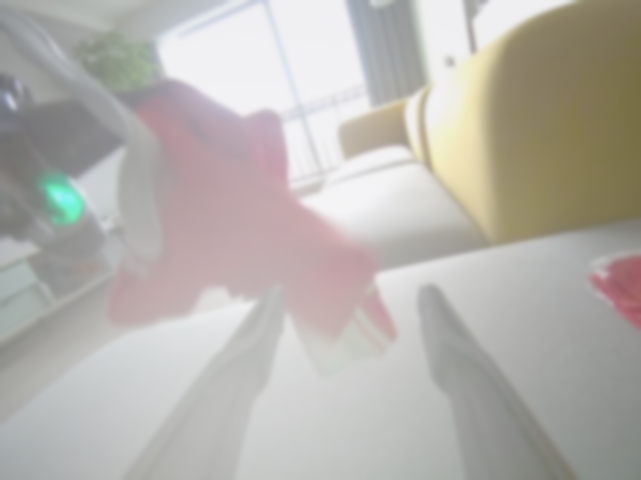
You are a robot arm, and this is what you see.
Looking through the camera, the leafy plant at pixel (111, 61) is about 314cm away.
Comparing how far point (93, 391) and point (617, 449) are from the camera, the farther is point (93, 391).
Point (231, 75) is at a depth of 406cm.
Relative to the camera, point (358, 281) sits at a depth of 15cm.
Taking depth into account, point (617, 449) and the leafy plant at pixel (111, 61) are 398cm apart.
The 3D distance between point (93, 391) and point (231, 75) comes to 423cm.
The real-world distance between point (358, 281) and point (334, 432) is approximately 17cm.
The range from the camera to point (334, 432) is 25cm.
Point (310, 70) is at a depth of 388cm.
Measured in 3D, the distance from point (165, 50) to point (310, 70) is 170cm.
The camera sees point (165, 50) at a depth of 407cm.
